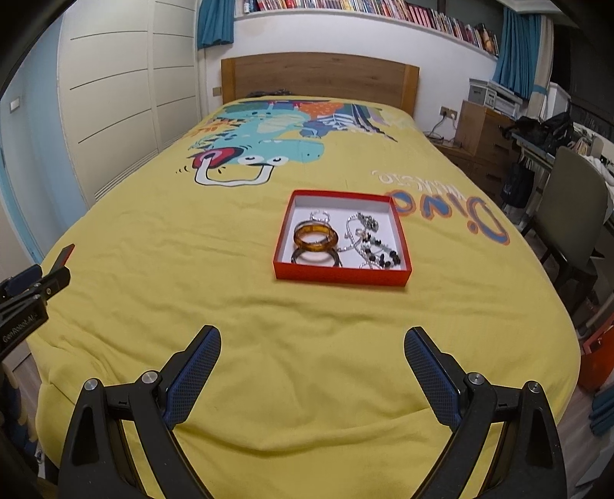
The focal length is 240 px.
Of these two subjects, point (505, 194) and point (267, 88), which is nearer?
point (505, 194)

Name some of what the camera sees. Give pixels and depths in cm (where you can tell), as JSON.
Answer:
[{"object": "amber bangle", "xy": [316, 238]}, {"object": "red tray", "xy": [342, 275], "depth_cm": 33.4}]

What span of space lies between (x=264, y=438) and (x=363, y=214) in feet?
1.377

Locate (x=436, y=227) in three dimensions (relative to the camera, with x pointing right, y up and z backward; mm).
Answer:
(266, 75, -454)

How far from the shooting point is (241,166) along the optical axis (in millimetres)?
635

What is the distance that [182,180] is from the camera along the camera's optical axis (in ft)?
1.969

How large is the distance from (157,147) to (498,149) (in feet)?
8.251

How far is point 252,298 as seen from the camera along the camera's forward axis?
327mm

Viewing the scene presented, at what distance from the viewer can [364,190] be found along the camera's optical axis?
54.3cm

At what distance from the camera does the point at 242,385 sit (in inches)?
9.28

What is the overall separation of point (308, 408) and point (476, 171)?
1974 mm

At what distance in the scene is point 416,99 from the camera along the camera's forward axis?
146.1 cm

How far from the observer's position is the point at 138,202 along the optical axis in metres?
0.535

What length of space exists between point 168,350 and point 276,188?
417mm

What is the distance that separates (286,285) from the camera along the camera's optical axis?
342mm

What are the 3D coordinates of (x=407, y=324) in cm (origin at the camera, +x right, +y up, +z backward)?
(12.9, -8.6, -29.6)

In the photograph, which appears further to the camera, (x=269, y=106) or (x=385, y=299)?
(x=269, y=106)

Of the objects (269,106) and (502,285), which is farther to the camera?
(269,106)
